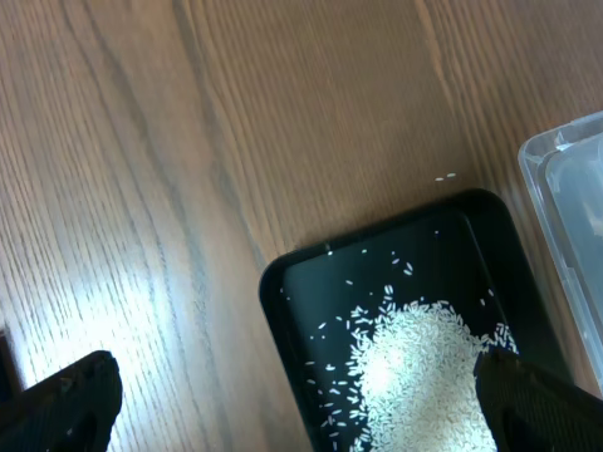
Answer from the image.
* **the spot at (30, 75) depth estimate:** 31.3 centimeters
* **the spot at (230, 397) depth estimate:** 30.5 centimeters
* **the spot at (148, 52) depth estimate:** 32.1 centimeters
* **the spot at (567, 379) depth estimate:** 29.8 centimeters
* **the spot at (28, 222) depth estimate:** 30.4 centimeters
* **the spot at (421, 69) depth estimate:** 33.7 centimeters
